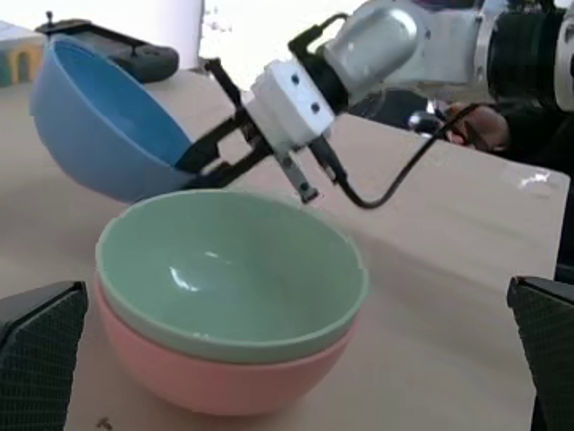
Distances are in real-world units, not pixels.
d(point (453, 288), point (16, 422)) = 404mm.
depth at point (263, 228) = 365mm.
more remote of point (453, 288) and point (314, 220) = Point (453, 288).
